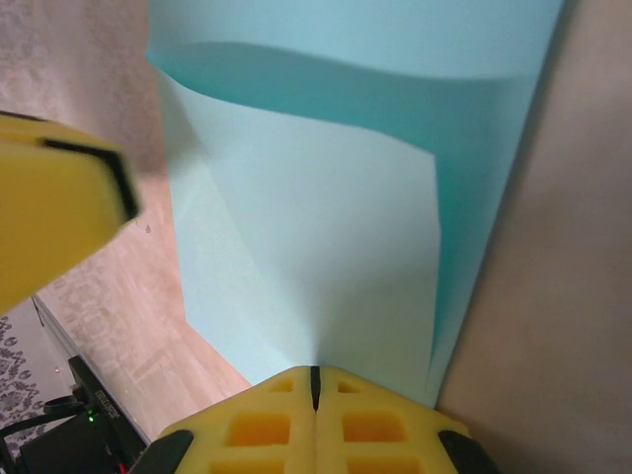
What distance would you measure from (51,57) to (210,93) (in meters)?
0.121

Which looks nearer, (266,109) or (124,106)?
(266,109)

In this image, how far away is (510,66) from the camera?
0.151 feet

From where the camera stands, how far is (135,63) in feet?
0.366

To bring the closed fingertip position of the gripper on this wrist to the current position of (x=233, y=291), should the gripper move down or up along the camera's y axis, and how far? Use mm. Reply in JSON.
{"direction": "up", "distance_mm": 21}

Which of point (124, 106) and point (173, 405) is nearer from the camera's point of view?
point (124, 106)

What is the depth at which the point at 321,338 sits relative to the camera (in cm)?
9.0

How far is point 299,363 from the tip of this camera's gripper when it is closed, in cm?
0.9

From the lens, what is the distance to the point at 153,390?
0.219 meters

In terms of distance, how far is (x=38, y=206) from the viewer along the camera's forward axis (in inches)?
2.43

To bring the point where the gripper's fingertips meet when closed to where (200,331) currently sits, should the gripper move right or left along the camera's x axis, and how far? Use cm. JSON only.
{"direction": "left", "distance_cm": 4.3}

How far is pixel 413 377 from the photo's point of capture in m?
0.074

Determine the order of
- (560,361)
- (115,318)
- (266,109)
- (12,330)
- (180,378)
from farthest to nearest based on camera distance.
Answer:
(12,330)
(115,318)
(180,378)
(266,109)
(560,361)

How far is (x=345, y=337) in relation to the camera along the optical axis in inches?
3.31

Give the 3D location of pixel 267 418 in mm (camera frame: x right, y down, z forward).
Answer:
(-9, 32, 70)

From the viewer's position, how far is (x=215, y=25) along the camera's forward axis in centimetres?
8.1

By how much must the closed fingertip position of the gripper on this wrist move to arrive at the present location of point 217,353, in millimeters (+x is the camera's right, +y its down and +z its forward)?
(-35, 4, 43)

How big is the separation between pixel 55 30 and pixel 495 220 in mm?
175

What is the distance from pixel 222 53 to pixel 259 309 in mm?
63

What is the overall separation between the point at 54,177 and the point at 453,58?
64 mm

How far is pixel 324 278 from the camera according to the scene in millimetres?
83

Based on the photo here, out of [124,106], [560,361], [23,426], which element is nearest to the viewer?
[560,361]

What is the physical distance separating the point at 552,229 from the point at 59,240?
0.075 meters

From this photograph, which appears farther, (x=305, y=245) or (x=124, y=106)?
(x=124, y=106)

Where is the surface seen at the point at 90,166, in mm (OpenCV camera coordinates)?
(-39, -13, 67)

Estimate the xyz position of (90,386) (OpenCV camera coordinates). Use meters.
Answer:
(-0.207, 0.133, 0.352)
